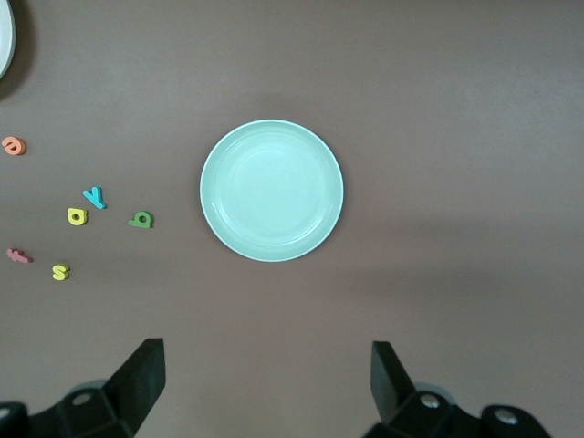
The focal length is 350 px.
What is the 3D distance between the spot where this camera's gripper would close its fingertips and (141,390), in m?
0.06

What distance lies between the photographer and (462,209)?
0.52 m

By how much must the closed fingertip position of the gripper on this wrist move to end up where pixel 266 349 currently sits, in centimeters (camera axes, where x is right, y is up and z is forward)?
(-3.4, -15.0, 40.7)

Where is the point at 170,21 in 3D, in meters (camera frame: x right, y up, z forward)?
(-0.167, 0.268, 0.470)

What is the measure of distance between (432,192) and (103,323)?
1.815 ft

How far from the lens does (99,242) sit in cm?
53.9

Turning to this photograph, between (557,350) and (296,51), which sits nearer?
(296,51)

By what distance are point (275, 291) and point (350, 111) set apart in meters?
0.29

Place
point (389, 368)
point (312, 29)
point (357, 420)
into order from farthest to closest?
point (357, 420) > point (312, 29) > point (389, 368)

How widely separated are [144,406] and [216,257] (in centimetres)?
41.4

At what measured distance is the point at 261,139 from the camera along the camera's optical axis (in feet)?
1.61

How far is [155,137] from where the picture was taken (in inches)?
19.82

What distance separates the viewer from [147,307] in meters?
0.56

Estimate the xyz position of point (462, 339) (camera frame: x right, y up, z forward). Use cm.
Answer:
(26.8, -19.1, 55.9)

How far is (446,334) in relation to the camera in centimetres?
55.8

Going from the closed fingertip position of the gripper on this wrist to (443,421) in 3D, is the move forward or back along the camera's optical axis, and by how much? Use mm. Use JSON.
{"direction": "back", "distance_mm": 68}

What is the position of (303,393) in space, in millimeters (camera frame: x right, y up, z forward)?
(15, -289, 587)

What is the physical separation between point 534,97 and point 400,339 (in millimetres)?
403

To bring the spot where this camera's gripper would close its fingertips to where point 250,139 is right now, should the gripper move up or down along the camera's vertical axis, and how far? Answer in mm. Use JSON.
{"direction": "up", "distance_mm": 173}

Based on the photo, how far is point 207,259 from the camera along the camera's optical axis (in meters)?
0.54

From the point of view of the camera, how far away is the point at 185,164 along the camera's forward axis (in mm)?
511

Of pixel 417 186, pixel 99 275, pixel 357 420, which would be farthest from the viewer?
pixel 357 420

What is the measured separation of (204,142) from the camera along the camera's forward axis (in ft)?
1.65

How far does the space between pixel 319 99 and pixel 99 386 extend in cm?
44.5

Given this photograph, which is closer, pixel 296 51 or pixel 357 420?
pixel 296 51

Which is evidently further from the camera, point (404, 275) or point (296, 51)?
point (404, 275)

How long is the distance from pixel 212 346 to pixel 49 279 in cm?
27.8
